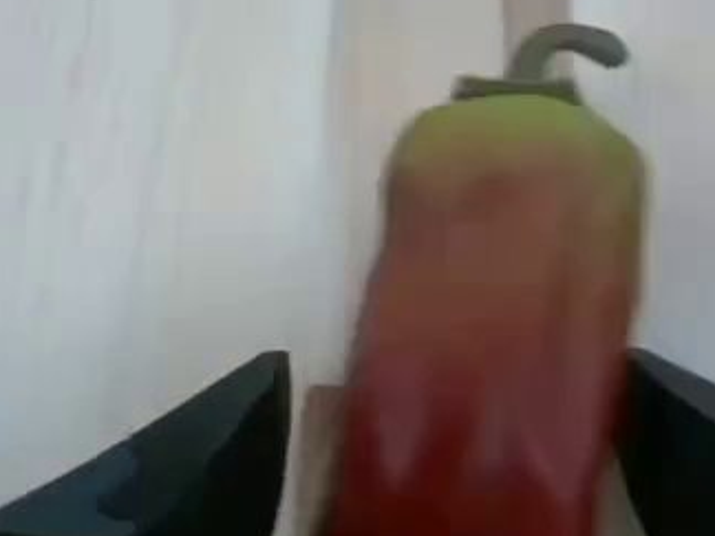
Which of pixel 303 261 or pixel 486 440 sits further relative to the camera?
pixel 303 261

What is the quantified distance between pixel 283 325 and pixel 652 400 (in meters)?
0.058

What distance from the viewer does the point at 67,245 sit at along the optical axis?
13.0 centimetres

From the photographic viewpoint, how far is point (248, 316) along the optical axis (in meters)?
0.120

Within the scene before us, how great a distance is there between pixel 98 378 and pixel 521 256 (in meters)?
0.076

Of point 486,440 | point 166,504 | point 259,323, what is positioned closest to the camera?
point 166,504

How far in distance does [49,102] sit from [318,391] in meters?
0.075

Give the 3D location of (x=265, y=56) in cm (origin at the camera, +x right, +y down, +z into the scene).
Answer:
(-1.7, -3.9, 13.1)

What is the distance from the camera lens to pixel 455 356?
87 millimetres

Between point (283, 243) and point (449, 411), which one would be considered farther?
point (283, 243)

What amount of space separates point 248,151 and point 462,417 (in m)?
0.066

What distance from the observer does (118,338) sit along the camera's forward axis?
125 millimetres

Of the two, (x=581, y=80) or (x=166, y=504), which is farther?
(x=581, y=80)

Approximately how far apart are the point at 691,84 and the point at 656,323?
0.042 meters

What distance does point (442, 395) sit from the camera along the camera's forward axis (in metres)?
0.086

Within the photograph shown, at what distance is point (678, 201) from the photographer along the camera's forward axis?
0.380 feet

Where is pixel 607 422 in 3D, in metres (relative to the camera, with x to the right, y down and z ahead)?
(0.031, 0.019, 0.086)

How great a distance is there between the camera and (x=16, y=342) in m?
0.127

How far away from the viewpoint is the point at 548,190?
0.298ft

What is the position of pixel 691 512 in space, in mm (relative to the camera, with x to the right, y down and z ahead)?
(39, 28, 81)

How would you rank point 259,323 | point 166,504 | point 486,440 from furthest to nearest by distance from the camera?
point 259,323 → point 486,440 → point 166,504

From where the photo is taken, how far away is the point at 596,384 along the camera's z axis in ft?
0.281

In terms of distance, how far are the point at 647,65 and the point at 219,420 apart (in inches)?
3.66
